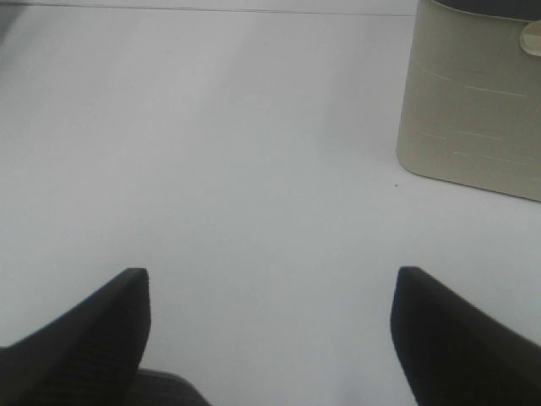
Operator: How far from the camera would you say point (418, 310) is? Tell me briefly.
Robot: 4.1 inches, roughly.
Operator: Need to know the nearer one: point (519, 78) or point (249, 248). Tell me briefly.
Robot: Point (519, 78), it seems.
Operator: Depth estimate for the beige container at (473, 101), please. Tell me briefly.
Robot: Close to 14.0 inches.
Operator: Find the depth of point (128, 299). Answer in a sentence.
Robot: The camera is 4.0 inches from point (128, 299).
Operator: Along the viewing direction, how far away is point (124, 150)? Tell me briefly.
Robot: Looks like 19.5 inches.
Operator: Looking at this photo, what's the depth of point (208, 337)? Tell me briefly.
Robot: Estimated at 13.8 inches.
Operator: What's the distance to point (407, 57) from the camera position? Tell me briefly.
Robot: 23.1 inches or so.
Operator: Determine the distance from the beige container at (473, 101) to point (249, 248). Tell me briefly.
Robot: Roughly 9.2 inches.
